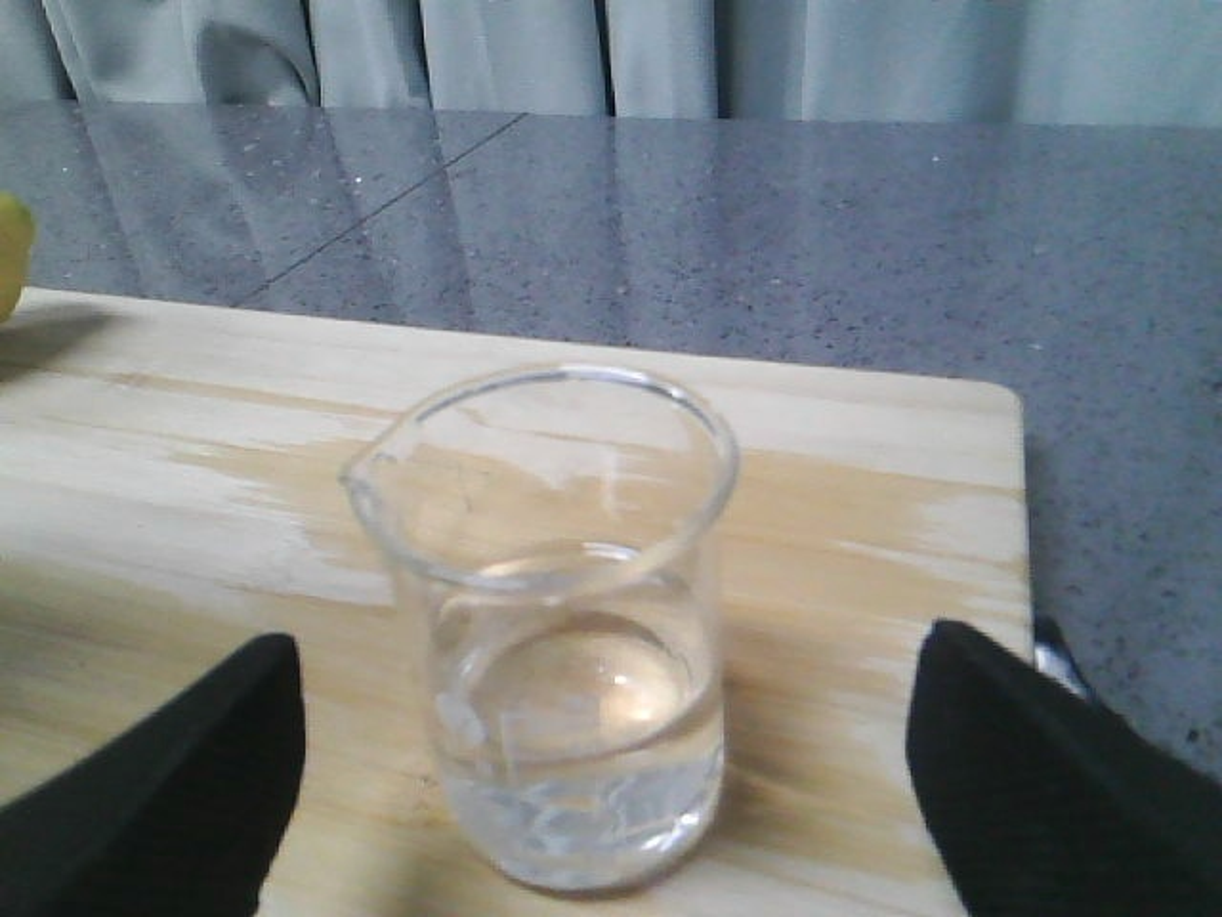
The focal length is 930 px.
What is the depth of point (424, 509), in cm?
14.5
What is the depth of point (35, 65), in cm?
70.1
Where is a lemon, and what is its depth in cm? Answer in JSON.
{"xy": [14, 214], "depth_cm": 28.1}
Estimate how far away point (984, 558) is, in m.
0.18
